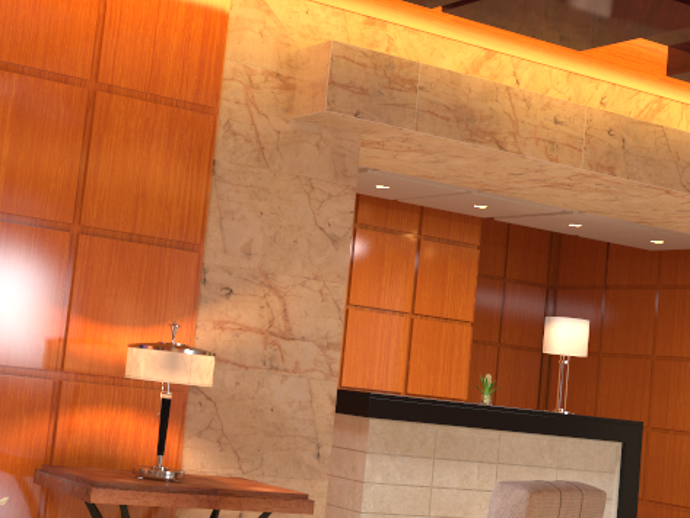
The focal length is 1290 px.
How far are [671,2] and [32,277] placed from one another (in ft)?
11.8

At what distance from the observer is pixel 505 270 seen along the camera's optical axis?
16.1m

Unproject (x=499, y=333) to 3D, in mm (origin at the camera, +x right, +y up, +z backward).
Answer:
(1852, -899, -16057)

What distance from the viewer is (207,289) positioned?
7433 millimetres

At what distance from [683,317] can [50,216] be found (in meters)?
9.62

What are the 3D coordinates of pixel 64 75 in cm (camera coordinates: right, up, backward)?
(-152, 100, -691)

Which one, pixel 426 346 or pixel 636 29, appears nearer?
pixel 636 29

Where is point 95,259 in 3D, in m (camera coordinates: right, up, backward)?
(-1.36, 0.00, -6.98)

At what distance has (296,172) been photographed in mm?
7805

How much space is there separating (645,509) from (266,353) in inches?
334

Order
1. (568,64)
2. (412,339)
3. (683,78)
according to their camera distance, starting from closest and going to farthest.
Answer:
(683,78), (568,64), (412,339)

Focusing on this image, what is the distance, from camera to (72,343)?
6.89 m

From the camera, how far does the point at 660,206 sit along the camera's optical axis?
389 inches

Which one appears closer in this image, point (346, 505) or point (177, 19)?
point (177, 19)

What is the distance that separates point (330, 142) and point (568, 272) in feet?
29.1

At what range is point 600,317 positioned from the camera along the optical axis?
51.9ft

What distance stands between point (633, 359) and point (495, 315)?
1684 mm

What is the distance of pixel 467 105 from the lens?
26.6 feet

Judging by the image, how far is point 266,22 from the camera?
7.71 metres

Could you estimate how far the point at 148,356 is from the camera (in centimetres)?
638

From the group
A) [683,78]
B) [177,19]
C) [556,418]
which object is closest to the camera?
[177,19]

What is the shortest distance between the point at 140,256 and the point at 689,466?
29.8 ft

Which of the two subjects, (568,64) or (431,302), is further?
(431,302)
